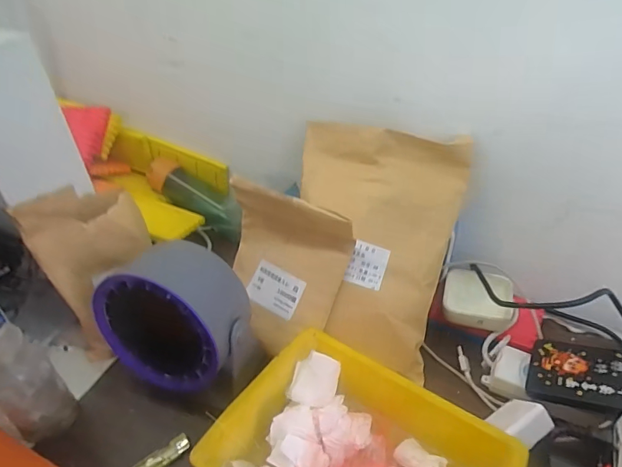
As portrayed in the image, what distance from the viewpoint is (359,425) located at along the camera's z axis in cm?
44.4

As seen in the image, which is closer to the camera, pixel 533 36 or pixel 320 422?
pixel 320 422

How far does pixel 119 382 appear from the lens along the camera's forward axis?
0.538 meters

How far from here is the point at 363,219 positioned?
0.536m

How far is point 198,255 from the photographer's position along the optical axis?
0.450 metres

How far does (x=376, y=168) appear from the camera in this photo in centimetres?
53.7

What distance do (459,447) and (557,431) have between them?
97mm

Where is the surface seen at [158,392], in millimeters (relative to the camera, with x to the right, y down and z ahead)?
(-183, 190, 525)

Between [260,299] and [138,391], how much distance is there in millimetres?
196

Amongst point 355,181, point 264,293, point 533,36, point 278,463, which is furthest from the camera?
point 533,36

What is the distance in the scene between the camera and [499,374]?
48.3cm

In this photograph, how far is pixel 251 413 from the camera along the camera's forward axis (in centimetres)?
44.6

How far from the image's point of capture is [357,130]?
1.762 ft

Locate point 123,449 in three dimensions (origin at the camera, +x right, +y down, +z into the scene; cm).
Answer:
(-21.5, 24.8, 50.6)

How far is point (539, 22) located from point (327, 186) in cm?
49.2

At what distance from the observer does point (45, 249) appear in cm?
49.5

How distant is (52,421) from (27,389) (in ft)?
0.168

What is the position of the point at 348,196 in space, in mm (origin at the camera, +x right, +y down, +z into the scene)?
(47, -46, 546)

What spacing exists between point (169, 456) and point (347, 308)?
24.3cm

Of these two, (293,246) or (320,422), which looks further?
(293,246)

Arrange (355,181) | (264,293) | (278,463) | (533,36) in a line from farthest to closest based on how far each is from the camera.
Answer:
1. (533,36)
2. (355,181)
3. (264,293)
4. (278,463)

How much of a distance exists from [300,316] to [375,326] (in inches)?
3.53
